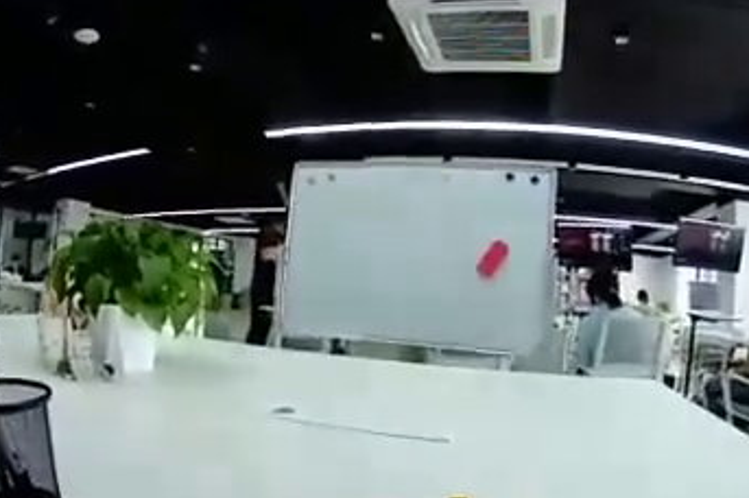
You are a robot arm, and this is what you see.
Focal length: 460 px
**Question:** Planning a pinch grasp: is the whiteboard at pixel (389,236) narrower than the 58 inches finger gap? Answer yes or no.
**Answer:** yes

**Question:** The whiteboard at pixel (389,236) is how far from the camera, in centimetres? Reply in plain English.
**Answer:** Relative to the camera, the whiteboard at pixel (389,236) sits at a depth of 149.3 centimetres.

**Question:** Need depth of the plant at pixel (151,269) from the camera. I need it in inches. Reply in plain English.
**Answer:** The camera is separated from the plant at pixel (151,269) by 27.5 inches.

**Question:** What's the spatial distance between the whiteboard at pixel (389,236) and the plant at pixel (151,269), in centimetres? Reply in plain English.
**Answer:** The vector from the whiteboard at pixel (389,236) to the plant at pixel (151,269) has a length of 88.0 centimetres.

